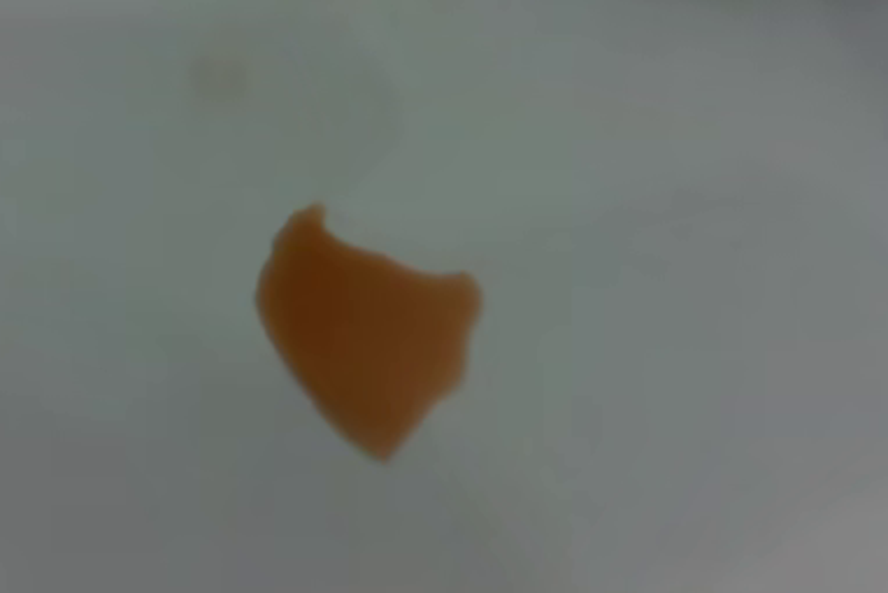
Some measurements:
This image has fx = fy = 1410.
Tell me if the stain at pixel x=370, y=331 would slide into a 3 cm opening without touching the sides. Reply YES or NO.

NO.

How far back from the lens is the stain at pixel x=370, y=331, in centimetres? Leave out the unit.

28.5

